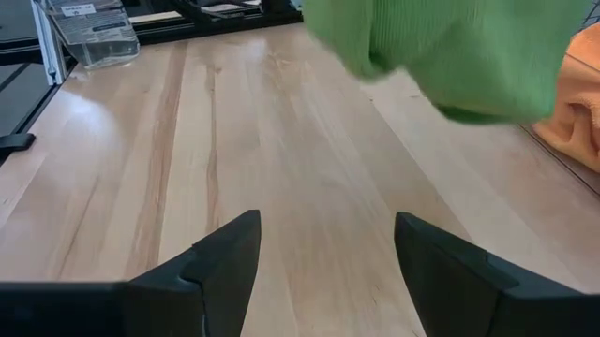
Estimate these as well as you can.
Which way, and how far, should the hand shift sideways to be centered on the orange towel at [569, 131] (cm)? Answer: 23.5 right
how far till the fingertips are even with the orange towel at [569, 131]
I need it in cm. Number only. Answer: 17.7
